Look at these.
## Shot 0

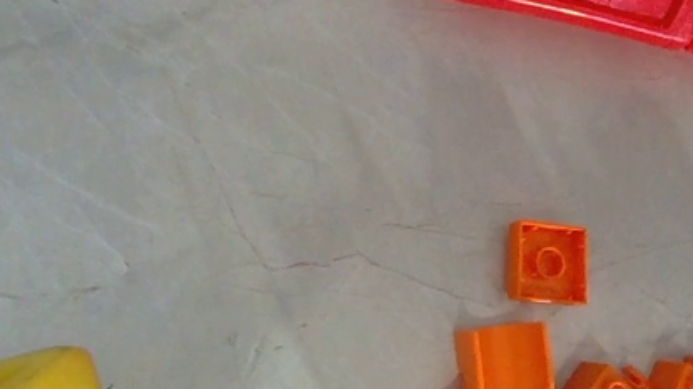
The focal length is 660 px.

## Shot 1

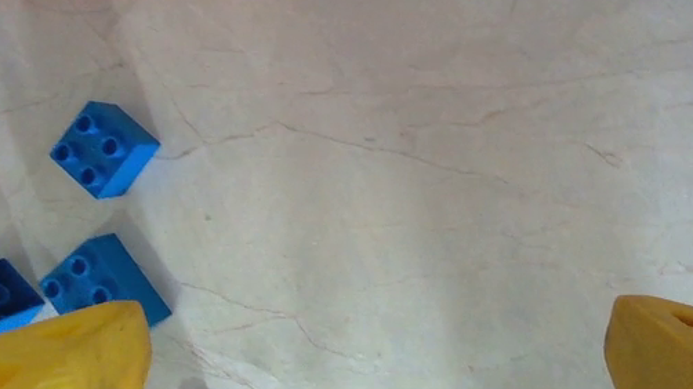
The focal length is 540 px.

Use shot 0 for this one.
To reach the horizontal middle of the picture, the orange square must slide left.
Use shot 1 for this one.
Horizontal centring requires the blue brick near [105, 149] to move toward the right.
